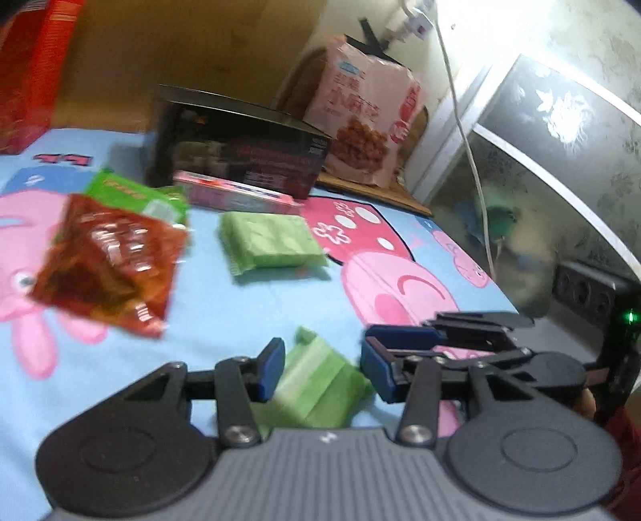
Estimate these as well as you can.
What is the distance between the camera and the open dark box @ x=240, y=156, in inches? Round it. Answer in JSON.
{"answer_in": 11}
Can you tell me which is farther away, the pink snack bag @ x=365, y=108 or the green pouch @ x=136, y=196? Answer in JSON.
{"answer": "pink snack bag"}
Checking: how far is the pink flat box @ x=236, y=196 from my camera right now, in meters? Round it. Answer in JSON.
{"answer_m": 0.25}
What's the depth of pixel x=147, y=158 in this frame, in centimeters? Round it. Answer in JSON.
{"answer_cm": 24}
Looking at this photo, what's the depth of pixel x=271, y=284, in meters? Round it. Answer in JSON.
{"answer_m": 0.21}
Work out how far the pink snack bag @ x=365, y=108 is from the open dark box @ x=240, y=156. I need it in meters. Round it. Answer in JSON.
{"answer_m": 0.27}
